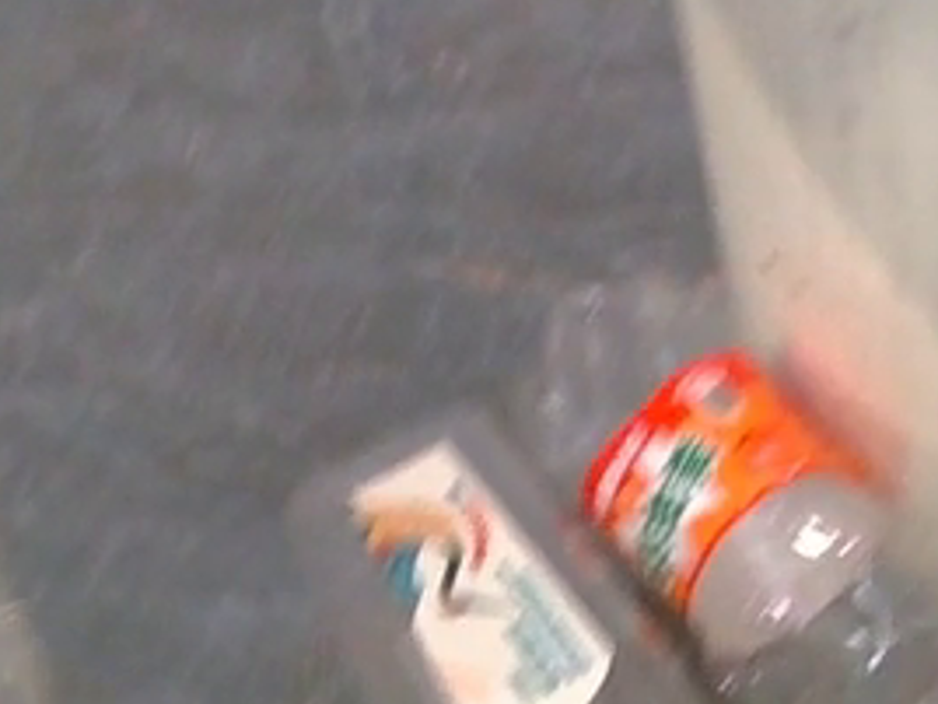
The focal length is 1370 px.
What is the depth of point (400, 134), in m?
0.513
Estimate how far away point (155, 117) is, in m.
0.560
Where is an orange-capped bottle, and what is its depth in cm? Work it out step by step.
Pixel: (722, 495)
Edges: (697, 640), (881, 495)
Apparent span = sqrt((881 - 697)^2 + (640 - 495)^2) = 234 px
Actual span ≈ 5.0 cm
Depth = focal length * actual span / apparent span = 1370 * 5.0 / 234 = 29.3 cm
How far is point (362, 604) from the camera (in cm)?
29.4
